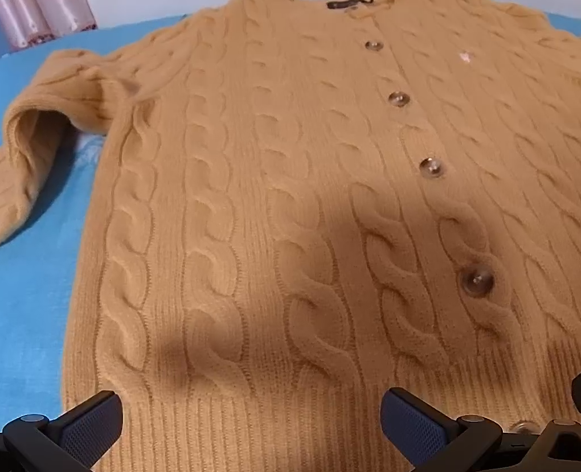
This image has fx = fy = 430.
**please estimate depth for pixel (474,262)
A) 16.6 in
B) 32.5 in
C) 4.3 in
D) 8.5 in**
D

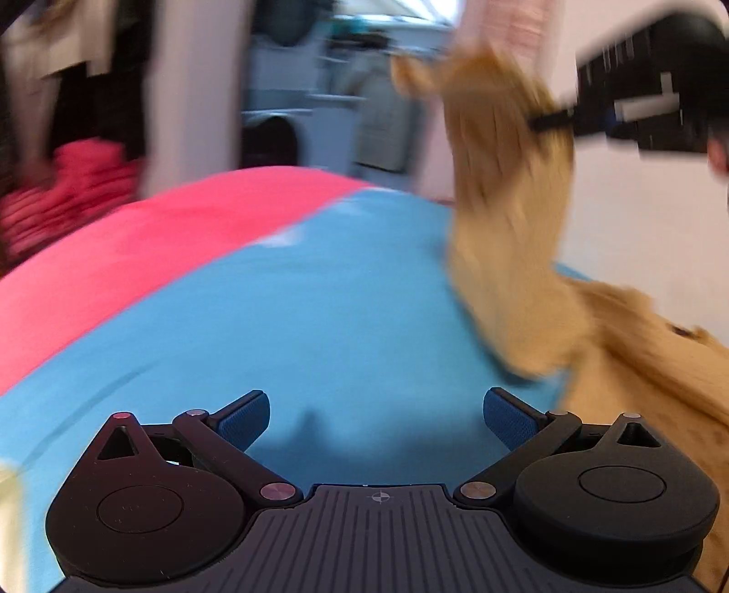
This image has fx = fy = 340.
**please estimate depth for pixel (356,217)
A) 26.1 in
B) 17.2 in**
B

